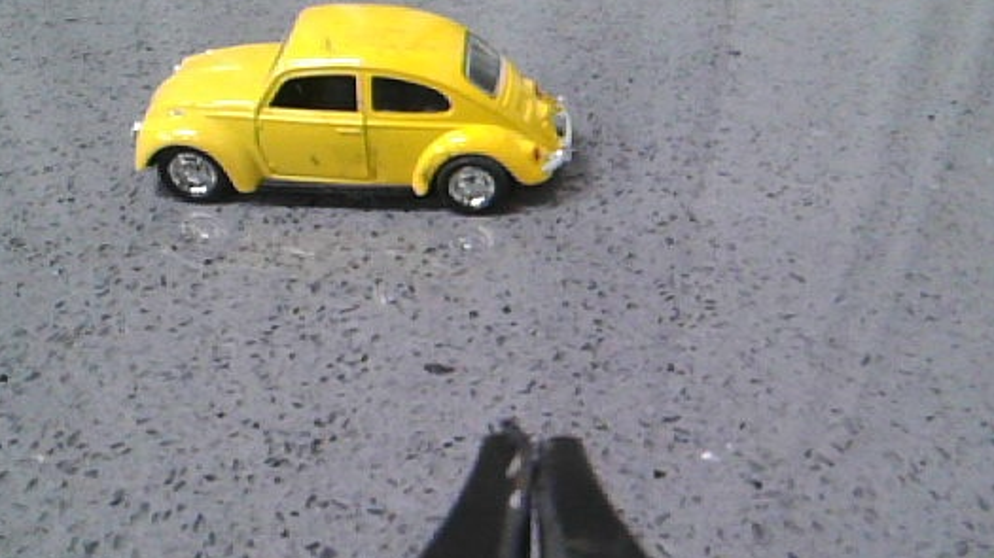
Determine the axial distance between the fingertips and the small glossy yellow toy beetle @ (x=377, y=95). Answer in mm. Close to 120 mm.
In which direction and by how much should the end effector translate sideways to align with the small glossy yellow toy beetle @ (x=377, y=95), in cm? 3.6 cm left, more or less.
